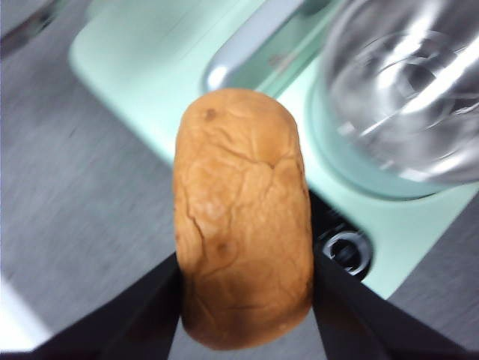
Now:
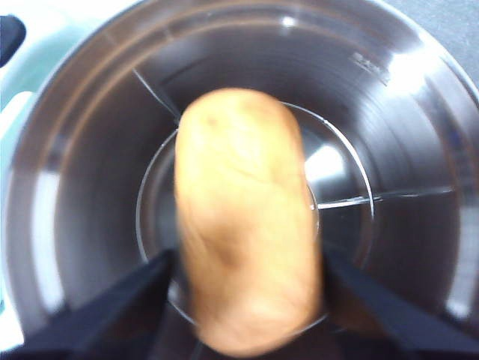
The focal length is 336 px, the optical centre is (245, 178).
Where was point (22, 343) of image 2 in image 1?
on the gripper
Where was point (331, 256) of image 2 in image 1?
on the gripper
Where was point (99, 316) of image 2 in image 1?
on the gripper
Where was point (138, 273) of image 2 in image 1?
on the gripper
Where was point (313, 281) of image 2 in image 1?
moved
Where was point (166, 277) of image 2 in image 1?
on the gripper
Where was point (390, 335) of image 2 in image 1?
on the gripper
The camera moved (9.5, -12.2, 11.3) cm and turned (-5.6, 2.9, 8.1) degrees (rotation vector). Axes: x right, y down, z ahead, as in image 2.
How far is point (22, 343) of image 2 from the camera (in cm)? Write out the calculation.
In image 1: it moves with the camera, so can't triangulate
Estimated depth ≈ 6.9 cm
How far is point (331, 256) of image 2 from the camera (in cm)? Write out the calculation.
In image 1: it moves with the camera, so can't triangulate
Estimated depth ≈ 11.2 cm
